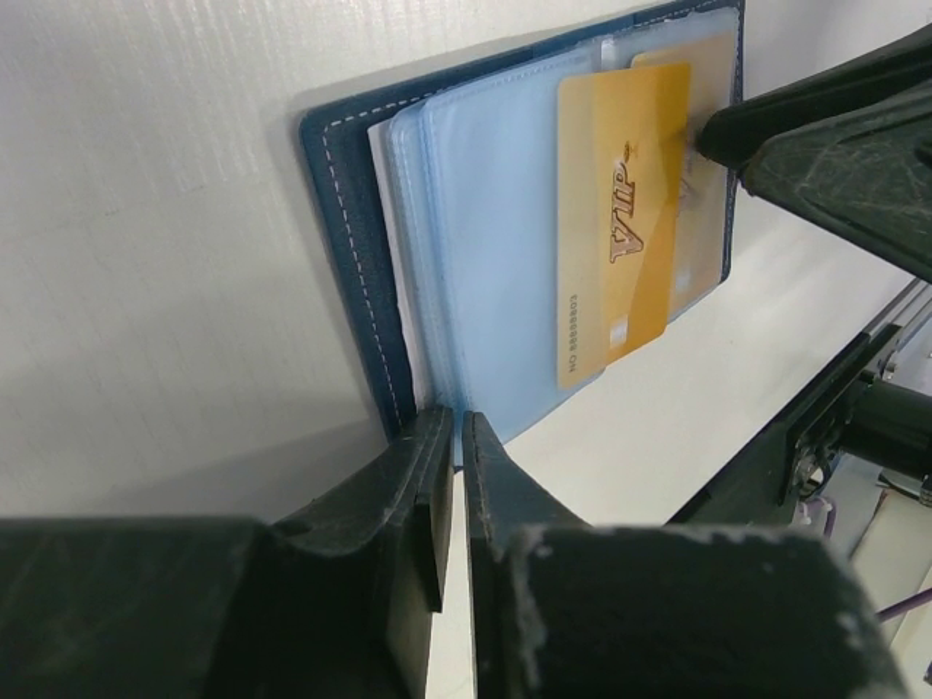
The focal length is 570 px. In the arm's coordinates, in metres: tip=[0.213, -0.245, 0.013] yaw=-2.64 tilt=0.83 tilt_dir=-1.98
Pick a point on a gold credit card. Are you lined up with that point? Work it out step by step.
Gold credit card: at (619, 219)
Spot straight below the gripper: (437, 406)
Offset right in the image ≈ 0.061 m
Offset up in the image ≈ 0.044 m
Image right, in the arm's axes = (cos(yaw), sin(yaw)) = (cos(-2.64), sin(-2.64)) = (-0.877, -0.481)
Image up, in the arm's axes = (-sin(yaw), cos(yaw)) = (0.481, -0.877)
Move = offset right · image right + offset up · image up = 0.061 · (-0.877, -0.481) + 0.044 · (0.481, -0.877) = (-0.032, -0.068) m
Goal = tip + move = (0.213, -0.245) + (-0.032, -0.068) = (0.181, -0.313) m
Distance to move = √((-0.032)² + (-0.068)²) = 0.075 m
Lined up (within 0.02 m)? 0.075 ≥ 0.02, so no
